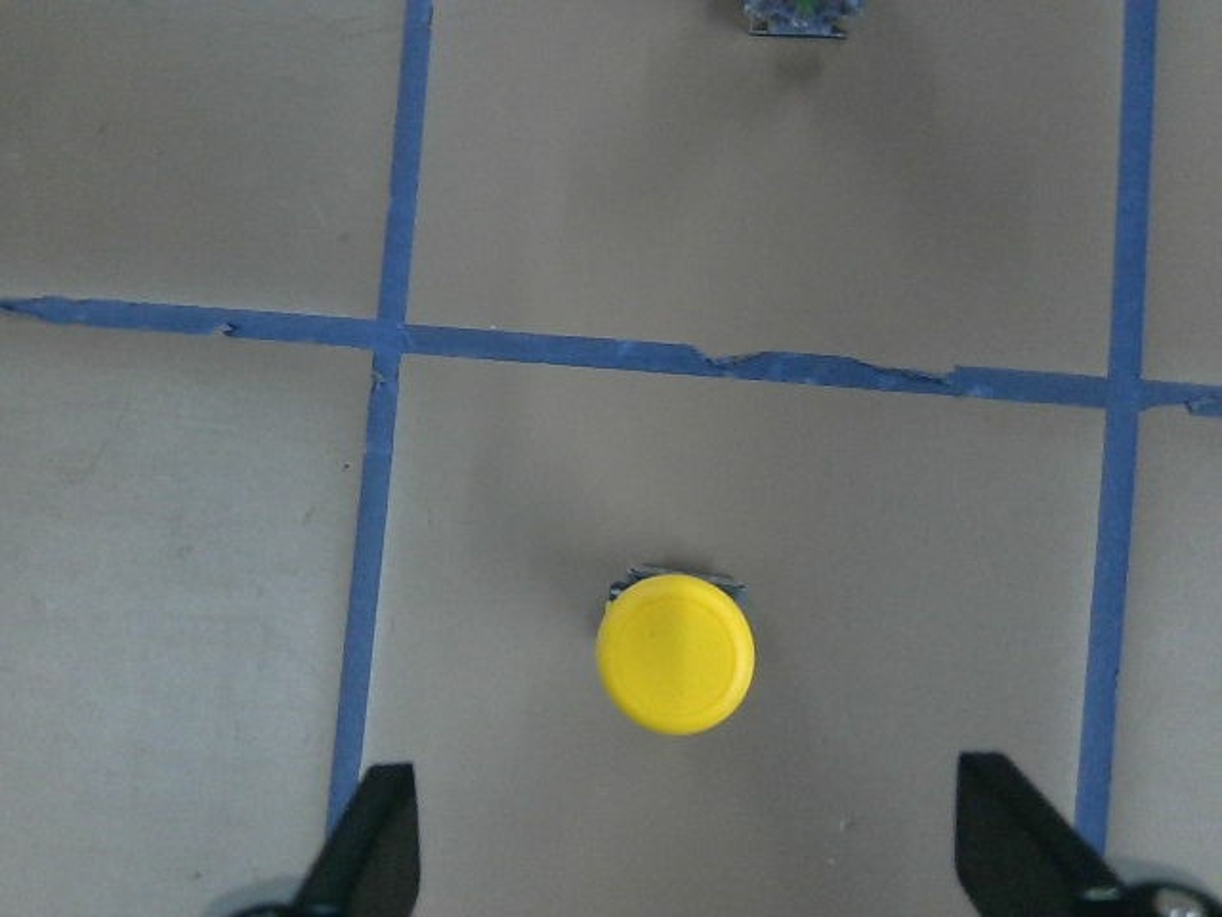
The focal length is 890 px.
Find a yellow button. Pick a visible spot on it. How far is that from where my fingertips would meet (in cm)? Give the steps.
Where the fingertips would meet: at (680, 778), depth: about 16.0 cm
Yellow button: at (676, 648), depth: about 24.9 cm
Ahead = object depth - fingertip depth = 24.9 - 16.0 = 8.9 cm
Right of the fingertips: about 0.6 cm
Down from the fingertips: about -0.4 cm
Straight-line distance = sqrt(ahead^2 + right^2 + down^2) = sqrt(8.9^2 + 0.6^2 + (-0.4)^2) = 8.9 cm
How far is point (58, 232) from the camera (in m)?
0.317
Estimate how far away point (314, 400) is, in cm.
30.5
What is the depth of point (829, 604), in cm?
28.2
